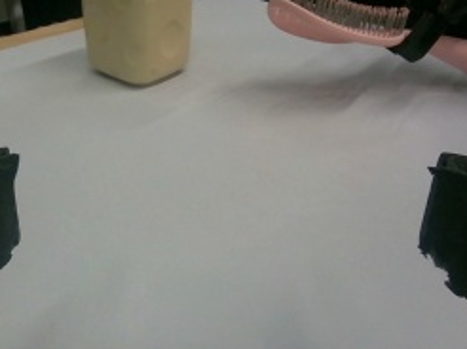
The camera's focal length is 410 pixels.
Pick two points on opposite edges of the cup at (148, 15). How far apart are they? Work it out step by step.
True size ~ 9.7 cm
Opposite edges: (84, 15), (190, 15)
Size in pixels = 190 - 84 = 106 px
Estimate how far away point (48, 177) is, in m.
0.268
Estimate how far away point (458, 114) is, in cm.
36.4
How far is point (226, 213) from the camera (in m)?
0.245
